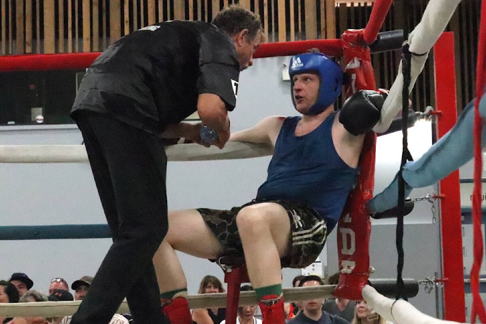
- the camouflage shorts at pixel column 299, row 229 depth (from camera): 4.0 metres
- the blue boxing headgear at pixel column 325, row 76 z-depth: 4.3 metres
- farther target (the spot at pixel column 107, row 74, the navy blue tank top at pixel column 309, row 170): the navy blue tank top at pixel column 309, row 170
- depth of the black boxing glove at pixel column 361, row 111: 4.0 metres
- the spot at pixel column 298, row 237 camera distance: 4.0 metres
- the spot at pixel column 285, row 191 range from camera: 4.3 metres
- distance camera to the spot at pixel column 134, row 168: 3.5 metres
